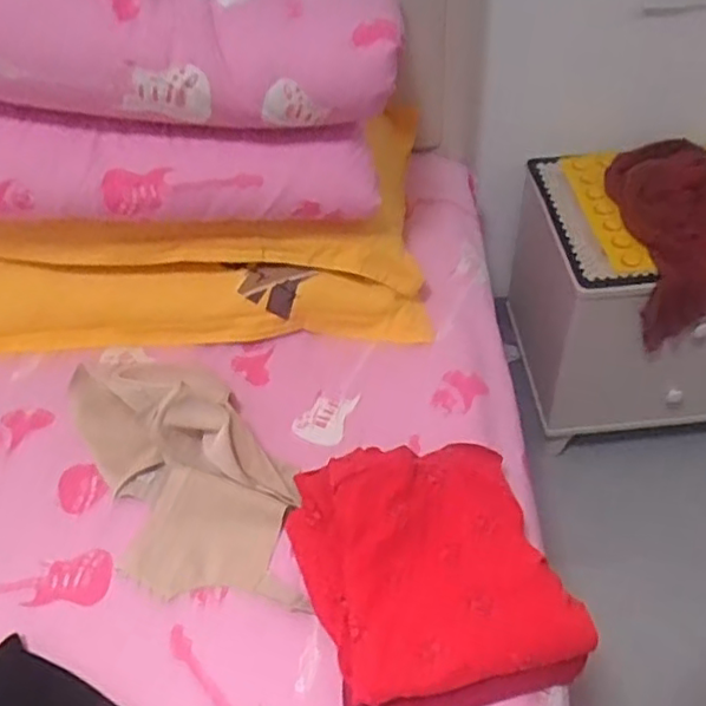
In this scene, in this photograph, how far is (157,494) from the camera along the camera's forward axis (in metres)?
0.904

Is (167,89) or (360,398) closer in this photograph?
(167,89)

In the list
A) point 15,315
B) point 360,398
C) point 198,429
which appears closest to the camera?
point 198,429

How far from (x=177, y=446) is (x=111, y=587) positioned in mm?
183

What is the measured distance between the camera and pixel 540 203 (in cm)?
137.8

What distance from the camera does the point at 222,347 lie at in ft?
3.538

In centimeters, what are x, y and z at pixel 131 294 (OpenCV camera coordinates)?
(-31.0, -8.0, 107.1)

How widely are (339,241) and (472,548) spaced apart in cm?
45.7

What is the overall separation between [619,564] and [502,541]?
3.876 feet

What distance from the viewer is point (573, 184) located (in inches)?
55.98

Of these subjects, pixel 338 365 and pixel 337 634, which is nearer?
pixel 337 634

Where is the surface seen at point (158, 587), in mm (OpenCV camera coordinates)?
(-222, 268, 839)

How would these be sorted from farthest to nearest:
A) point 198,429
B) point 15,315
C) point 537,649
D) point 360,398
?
1. point 15,315
2. point 360,398
3. point 198,429
4. point 537,649

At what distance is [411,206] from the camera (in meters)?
1.240

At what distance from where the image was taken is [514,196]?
57.11 inches

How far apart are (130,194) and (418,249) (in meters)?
0.497

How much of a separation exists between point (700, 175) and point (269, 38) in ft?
2.779

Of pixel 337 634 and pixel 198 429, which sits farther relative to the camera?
pixel 198 429

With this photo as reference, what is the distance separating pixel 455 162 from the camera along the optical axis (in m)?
1.332

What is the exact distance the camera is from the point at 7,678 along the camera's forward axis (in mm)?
764

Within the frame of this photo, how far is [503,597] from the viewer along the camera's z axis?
2.417 ft

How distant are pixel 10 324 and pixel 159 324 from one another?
223mm

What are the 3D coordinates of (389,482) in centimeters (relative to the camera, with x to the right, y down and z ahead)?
(4.0, 14.5, 81.7)
